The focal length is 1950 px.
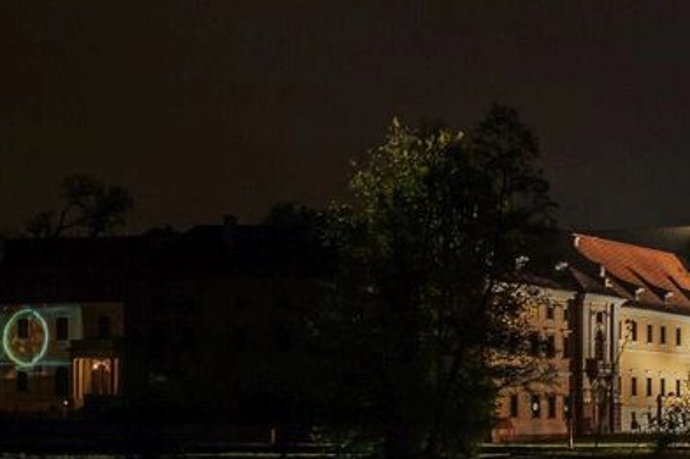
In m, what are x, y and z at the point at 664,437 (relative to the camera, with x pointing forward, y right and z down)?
(54.49, 9.03, 5.85)

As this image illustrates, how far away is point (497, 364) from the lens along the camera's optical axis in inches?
2178

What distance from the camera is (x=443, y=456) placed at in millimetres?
52814

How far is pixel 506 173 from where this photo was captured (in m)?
55.7

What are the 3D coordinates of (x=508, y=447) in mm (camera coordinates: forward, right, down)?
(69085, 5821, 7768)

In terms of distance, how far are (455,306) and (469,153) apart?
15.1 feet

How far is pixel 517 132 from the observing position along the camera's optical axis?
55793 millimetres

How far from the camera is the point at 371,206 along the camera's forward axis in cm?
5552

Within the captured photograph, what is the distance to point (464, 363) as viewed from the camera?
54.1 metres

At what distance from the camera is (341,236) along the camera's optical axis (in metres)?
56.4

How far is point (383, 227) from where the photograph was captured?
54.7 meters

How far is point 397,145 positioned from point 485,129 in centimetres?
276

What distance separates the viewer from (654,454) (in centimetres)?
5532

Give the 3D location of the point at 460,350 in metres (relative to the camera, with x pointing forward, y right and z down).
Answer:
(53.19, 3.17, 3.32)
